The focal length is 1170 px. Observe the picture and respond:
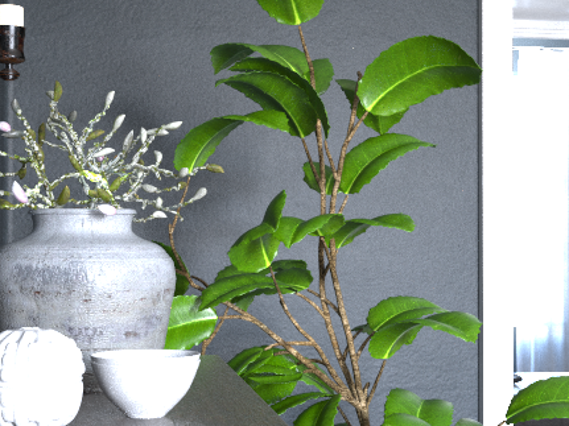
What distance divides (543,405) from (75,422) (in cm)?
117

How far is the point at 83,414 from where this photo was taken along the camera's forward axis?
1293 millimetres

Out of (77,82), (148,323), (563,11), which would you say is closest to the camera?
(148,323)

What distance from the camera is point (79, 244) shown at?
148 cm

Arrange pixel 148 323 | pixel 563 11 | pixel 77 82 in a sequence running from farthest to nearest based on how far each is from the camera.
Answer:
pixel 563 11 → pixel 77 82 → pixel 148 323

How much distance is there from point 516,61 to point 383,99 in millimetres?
6463

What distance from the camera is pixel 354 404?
7.54 ft

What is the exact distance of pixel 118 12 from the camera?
3329 mm

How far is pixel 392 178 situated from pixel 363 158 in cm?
113

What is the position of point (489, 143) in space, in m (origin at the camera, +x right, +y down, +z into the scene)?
(0.61, -0.21, 3.43)

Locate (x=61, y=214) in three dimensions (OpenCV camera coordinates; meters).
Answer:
(-0.28, 0.00, 1.51)

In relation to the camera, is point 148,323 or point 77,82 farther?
point 77,82

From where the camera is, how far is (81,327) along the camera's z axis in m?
1.46

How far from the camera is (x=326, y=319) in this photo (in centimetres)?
234

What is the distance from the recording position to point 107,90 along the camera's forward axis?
10.9 ft

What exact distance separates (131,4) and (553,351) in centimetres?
562

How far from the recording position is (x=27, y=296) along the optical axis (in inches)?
57.5

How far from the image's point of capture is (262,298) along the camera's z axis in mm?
3361

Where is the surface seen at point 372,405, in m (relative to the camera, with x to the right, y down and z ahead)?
(0.26, 0.56, 3.40)

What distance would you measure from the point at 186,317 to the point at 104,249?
2.60ft

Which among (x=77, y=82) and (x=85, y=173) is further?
(x=77, y=82)

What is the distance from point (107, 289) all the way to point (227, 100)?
1.95 m
